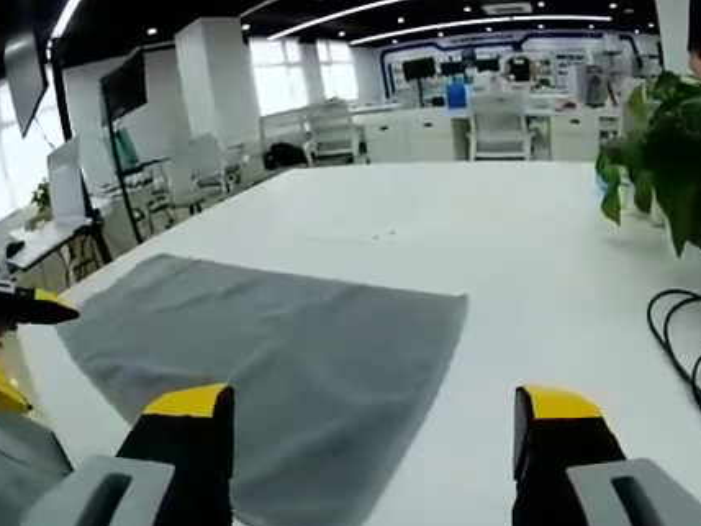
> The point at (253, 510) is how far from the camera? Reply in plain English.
Roughly 21.7 centimeters from the viewpoint.
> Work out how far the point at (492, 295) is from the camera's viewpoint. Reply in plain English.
Maybe 41.6 centimeters.
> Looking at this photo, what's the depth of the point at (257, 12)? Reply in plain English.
I'd estimate 421.6 centimeters.
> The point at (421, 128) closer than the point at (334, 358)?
Nope.
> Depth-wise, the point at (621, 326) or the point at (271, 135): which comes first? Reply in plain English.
The point at (621, 326).
